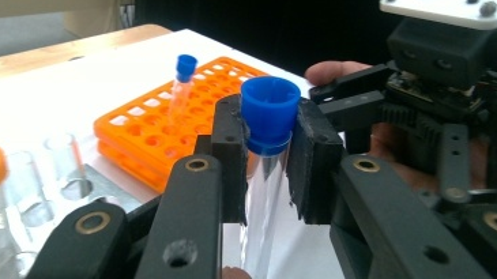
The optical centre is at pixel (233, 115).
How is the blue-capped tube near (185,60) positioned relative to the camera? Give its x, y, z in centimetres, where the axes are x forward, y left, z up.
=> (23.8, 3.8, 4.4)
